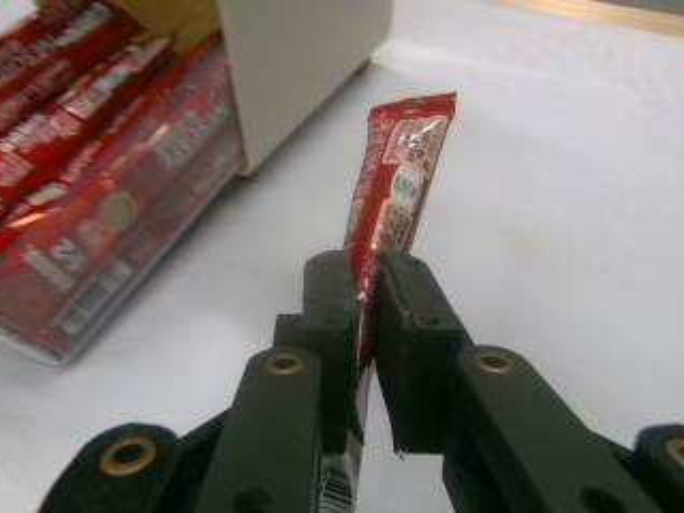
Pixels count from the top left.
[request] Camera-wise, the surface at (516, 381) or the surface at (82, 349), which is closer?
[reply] surface at (516, 381)
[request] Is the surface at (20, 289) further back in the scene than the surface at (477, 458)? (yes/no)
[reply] Yes.
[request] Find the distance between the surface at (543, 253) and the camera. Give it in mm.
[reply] 219
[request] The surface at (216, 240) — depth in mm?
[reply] 220
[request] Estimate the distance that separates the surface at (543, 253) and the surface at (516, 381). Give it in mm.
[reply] 167
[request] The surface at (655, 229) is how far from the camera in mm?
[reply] 229
